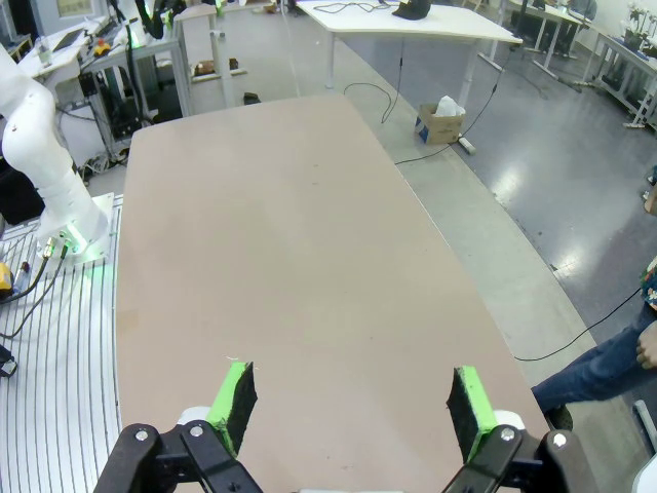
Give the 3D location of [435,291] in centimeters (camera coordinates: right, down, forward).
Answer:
(18.1, 5.2, 59.6)

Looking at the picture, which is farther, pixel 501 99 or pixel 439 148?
pixel 501 99

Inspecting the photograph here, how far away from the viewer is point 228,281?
59.5 centimetres

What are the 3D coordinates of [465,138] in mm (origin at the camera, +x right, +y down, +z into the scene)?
(1045, -926, 2541)

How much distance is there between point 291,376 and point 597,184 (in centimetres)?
300.3

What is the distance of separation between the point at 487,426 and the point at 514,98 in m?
3.918

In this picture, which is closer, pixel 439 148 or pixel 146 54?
pixel 146 54

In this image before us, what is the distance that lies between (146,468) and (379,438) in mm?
433

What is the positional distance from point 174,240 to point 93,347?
29.9cm

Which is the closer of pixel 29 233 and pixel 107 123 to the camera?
pixel 29 233

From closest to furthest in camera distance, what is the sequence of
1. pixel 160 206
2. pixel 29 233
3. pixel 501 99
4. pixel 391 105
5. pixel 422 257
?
pixel 422 257 → pixel 160 206 → pixel 29 233 → pixel 391 105 → pixel 501 99

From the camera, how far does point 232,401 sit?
107 mm

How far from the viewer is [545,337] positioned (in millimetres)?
1545

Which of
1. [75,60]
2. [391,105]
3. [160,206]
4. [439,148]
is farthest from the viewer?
[391,105]

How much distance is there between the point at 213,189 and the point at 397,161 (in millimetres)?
1748

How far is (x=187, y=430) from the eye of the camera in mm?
89

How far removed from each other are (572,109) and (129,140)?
4.262 metres

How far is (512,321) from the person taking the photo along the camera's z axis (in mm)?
1595

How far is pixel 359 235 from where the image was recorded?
665mm

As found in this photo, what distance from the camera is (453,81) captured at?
3158 mm

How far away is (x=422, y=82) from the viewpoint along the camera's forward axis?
3056 millimetres

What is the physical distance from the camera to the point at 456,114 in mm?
2265

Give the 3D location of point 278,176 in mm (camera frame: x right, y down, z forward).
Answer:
(-105, -179, 761)
